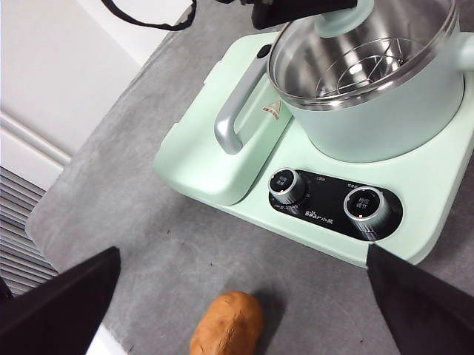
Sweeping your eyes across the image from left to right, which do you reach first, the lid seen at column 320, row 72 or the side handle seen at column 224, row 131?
the side handle
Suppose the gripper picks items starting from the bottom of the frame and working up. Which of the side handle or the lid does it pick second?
the lid
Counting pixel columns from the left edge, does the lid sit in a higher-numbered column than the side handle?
yes
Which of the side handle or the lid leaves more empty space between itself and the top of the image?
the side handle
